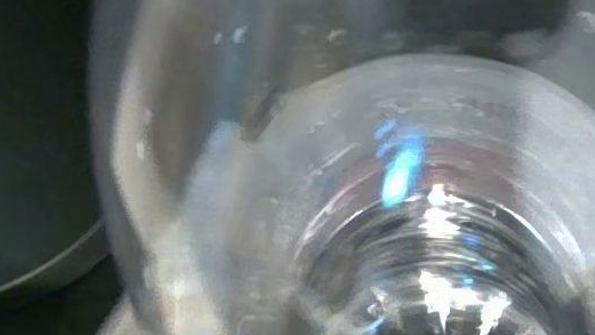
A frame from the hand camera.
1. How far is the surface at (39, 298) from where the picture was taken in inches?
Close to 8.9 inches.
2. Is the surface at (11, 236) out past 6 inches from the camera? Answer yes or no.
yes
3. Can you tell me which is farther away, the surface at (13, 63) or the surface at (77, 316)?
The surface at (77, 316), by depth.
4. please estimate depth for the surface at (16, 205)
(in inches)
The camera is 7.8 inches from the surface at (16, 205).
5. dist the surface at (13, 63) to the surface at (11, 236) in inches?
My estimate is 2.0 inches.
